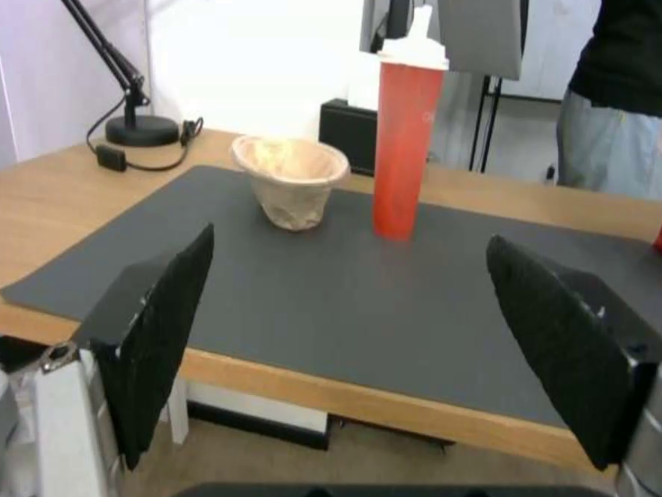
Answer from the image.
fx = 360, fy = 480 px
Question: Which one is more in the foreground, the spot at pixel (x=377, y=206) or the spot at pixel (x=473, y=325)?
Answer: the spot at pixel (x=473, y=325)

Question: Can you tell how far the spot at pixel (x=634, y=460) is from the camera?
Answer: around 0.075 m

Question: which one closer to camera, the spot at pixel (x=343, y=382) or the spot at pixel (x=147, y=153)?
Answer: the spot at pixel (x=343, y=382)

